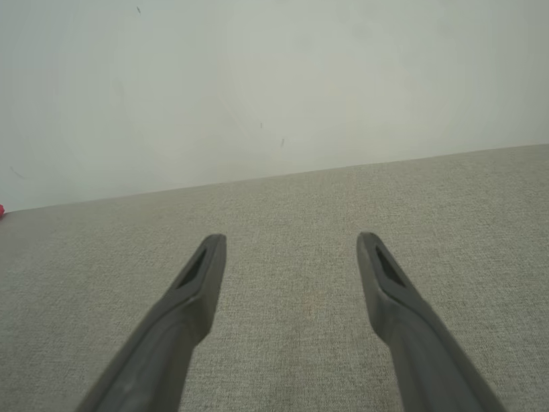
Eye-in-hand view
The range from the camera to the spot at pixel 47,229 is 0.43 m.
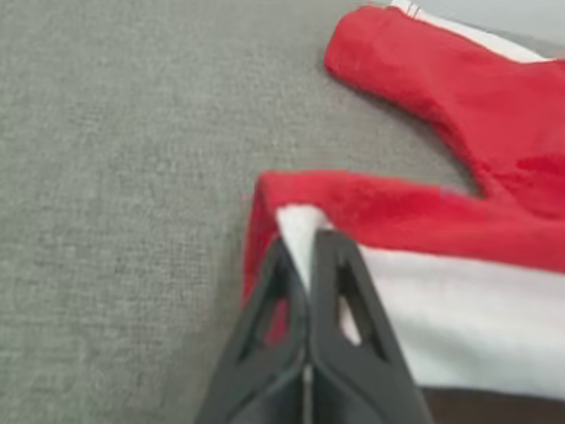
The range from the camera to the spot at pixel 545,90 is 0.30 m.
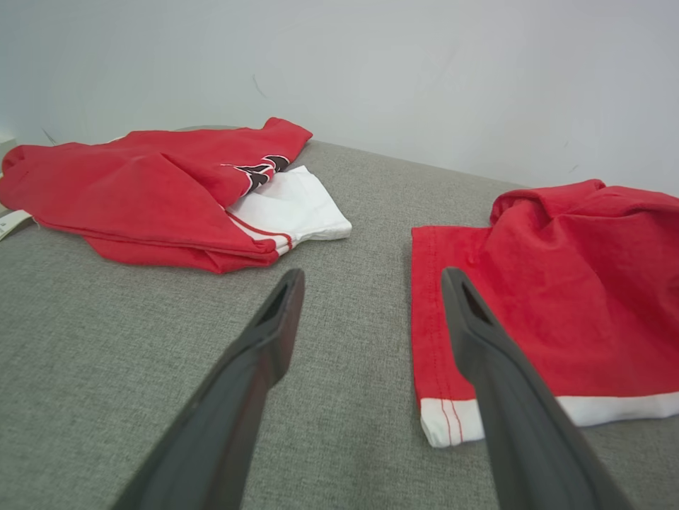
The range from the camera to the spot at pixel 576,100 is 0.50 m.
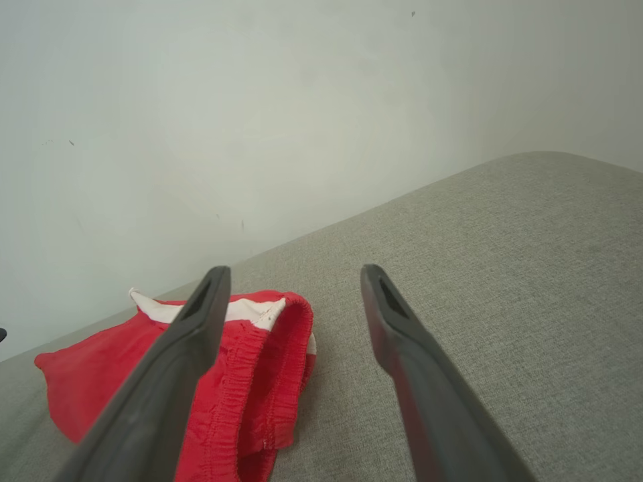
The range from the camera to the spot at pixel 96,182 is 0.52 m.
